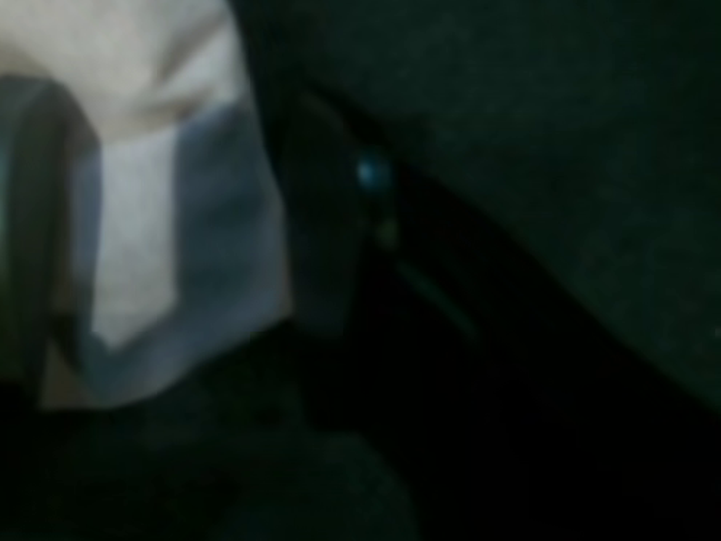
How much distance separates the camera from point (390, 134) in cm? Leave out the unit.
13.1
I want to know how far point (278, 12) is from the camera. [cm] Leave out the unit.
12.2
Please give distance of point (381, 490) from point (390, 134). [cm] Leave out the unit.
6.7
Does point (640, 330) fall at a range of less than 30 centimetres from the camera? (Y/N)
Y
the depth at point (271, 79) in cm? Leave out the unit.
11.9
